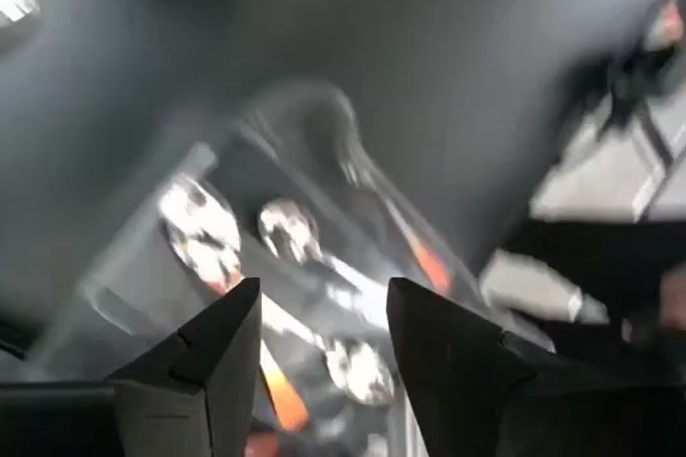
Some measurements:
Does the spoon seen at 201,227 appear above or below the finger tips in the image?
Above.
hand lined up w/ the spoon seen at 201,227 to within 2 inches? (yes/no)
No.
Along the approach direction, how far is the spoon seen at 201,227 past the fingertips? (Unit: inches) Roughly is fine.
6
